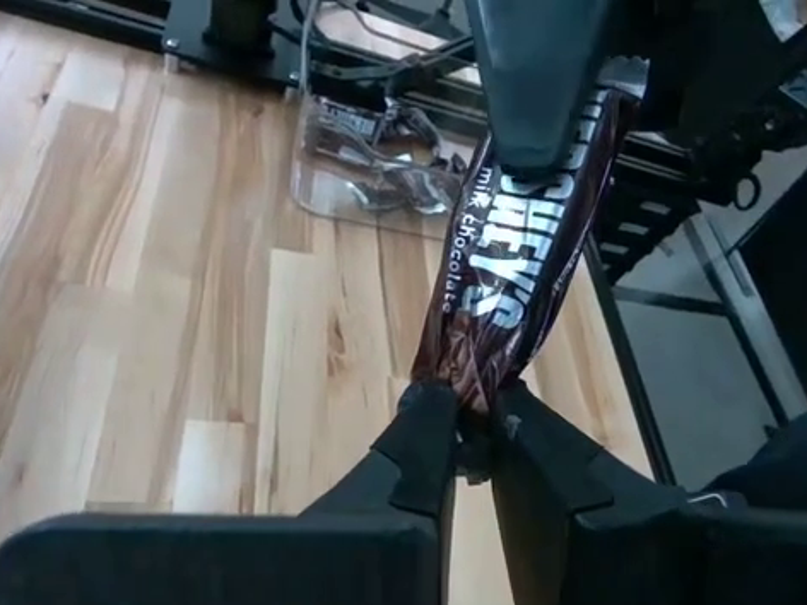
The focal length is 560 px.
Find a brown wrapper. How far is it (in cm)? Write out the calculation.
Pixel: (518, 228)
Edge pixels: (454, 214), (576, 263)
Apparent size = √((576 − 454)² + (263 − 214)²) = 131 px
Physical size ≈ 2.6 cm
Depth = focal length × physical size / apparent size = 560 × 2.6 / 131 = 11.1 cm
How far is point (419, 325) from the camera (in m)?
0.447
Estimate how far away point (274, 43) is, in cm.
52.9
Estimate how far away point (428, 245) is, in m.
0.498
